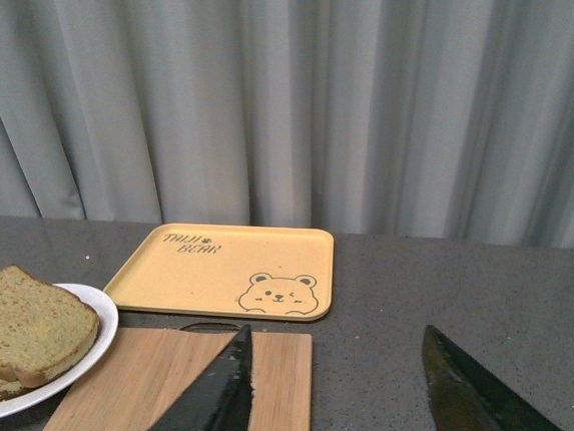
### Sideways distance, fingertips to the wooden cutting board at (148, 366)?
I'd say 16.6 centimetres left.

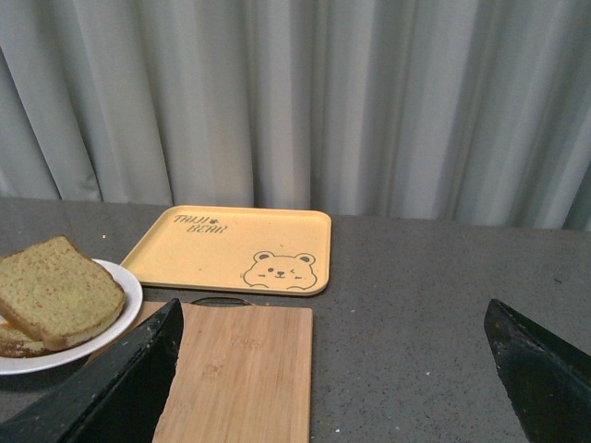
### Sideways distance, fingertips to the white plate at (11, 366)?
I'd say 29.3 centimetres left.

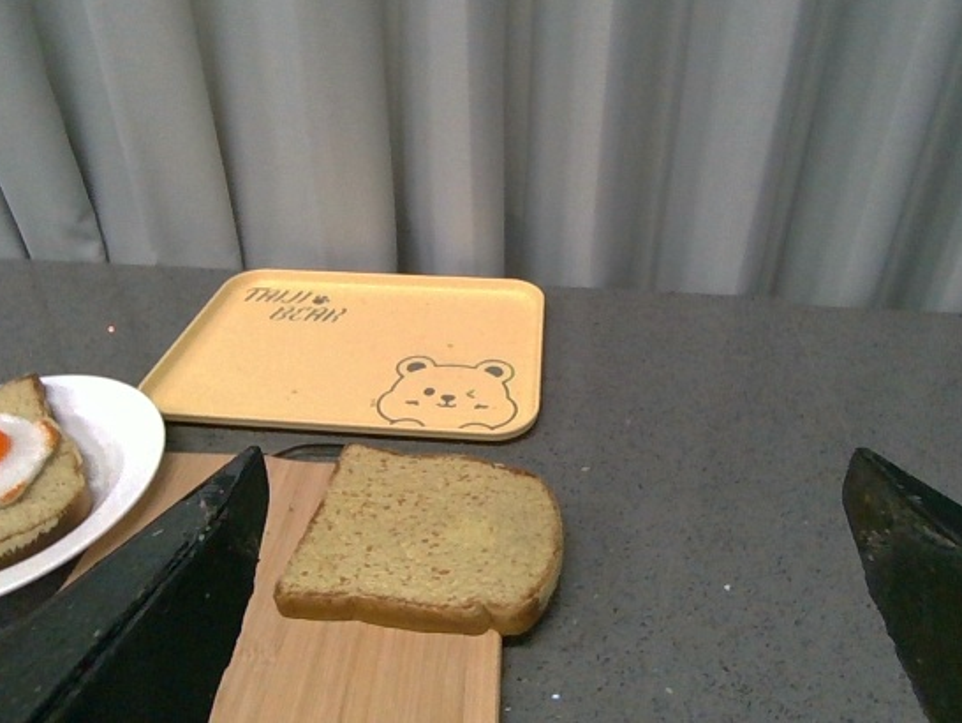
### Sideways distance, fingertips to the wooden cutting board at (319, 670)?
I'd say 8.9 centimetres left.

